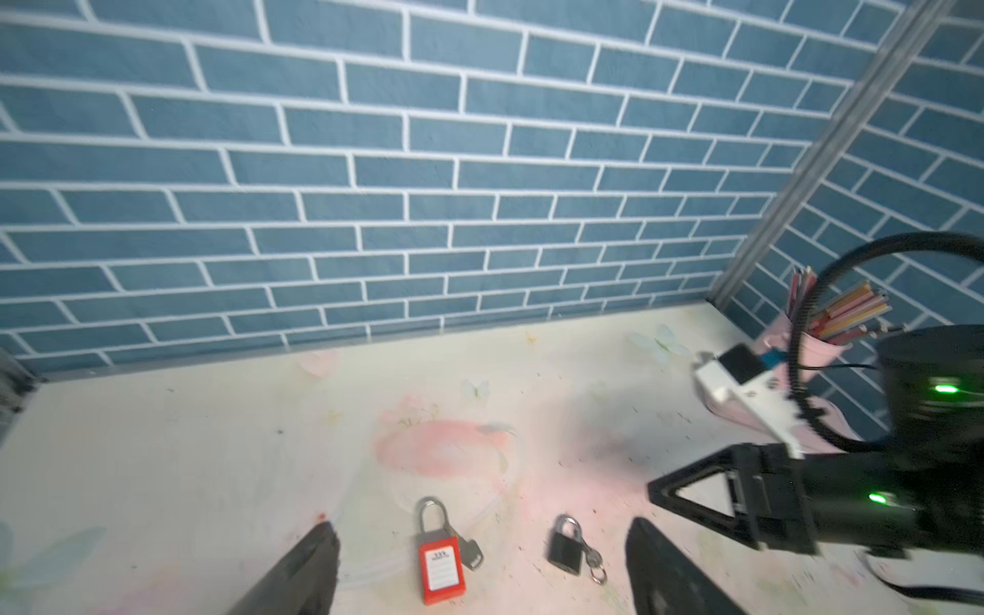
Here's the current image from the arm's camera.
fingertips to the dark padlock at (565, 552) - Right by 9.7 centimeters, down by 27.2 centimeters, forward by 17.2 centimeters
